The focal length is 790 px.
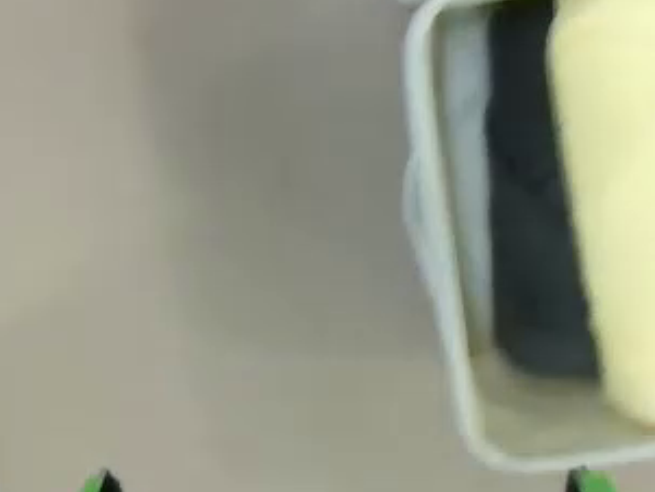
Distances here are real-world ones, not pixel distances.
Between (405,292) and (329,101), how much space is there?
0.408 ft

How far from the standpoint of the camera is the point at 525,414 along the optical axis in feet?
1.272

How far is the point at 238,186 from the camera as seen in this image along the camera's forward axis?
47.4 centimetres

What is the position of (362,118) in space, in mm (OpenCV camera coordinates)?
(20, -75, 458)

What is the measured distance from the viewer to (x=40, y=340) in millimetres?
511

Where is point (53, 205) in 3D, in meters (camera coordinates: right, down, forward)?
(-0.176, -0.027, 0.488)

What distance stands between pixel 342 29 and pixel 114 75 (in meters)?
0.142

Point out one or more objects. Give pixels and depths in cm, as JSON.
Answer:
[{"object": "dark grey towel", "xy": [534, 186], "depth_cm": 38.6}]

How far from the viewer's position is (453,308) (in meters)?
0.331

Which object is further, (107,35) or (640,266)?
(107,35)

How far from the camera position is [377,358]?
1.612ft

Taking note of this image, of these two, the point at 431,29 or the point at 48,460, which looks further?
the point at 48,460

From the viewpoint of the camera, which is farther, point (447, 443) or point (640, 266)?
point (447, 443)

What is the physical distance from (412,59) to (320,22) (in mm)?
152

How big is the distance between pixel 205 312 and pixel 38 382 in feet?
0.448

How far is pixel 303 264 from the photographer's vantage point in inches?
18.96

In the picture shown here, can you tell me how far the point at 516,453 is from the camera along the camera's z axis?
34.8cm

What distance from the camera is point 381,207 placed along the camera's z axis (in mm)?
469
